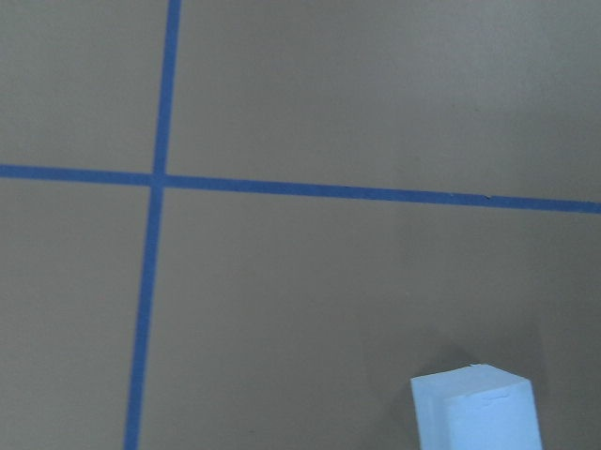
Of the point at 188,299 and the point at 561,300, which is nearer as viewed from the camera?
the point at 188,299

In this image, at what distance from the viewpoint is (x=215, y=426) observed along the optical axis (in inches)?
11.91

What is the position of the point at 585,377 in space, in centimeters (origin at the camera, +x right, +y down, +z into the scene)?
(22.0, 11.6, 33.5)

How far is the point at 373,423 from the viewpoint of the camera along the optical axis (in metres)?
0.314

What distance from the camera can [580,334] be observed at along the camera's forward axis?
337 mm

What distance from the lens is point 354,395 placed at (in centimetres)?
31.5

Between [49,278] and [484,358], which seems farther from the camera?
[484,358]

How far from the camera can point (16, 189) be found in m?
0.302

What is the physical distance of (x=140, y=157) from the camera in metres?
0.313

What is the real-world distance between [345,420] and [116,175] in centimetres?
23.9

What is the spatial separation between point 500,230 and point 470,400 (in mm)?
139

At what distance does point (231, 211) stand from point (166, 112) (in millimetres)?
86

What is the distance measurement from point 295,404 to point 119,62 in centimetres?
27.8

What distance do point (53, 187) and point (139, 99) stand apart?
8.7cm

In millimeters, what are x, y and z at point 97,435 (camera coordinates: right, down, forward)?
(-138, 141, 294)

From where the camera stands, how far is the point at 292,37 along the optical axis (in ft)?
1.092

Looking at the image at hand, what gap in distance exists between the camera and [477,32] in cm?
35.0

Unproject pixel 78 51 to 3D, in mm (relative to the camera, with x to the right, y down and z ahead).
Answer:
(-161, -127, 314)

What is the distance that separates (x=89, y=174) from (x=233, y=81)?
123 mm

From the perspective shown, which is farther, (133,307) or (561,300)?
(561,300)

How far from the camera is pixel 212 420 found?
303mm
